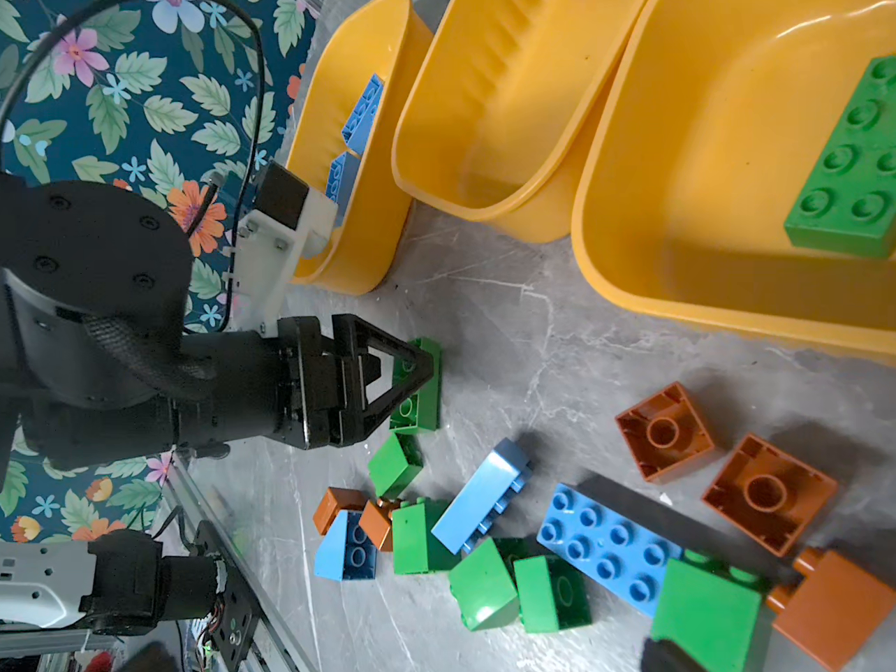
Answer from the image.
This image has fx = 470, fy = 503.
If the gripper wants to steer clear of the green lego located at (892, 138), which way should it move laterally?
Left
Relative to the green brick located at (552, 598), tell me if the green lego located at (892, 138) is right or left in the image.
Right
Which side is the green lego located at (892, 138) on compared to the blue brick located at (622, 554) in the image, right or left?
Right
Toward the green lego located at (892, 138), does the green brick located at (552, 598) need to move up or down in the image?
Up
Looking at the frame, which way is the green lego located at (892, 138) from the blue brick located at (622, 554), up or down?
Up
